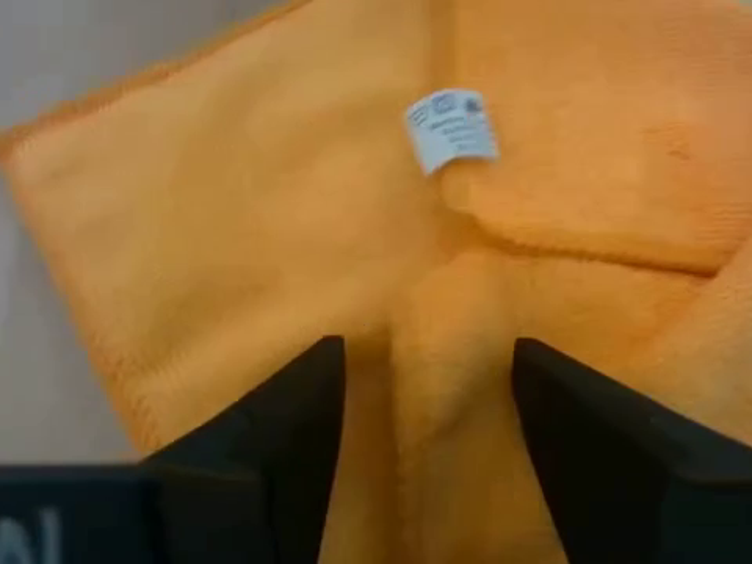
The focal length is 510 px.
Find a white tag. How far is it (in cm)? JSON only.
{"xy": [450, 129], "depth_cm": 13.2}
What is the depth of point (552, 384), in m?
0.09
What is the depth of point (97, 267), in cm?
12.1
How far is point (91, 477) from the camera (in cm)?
3.4
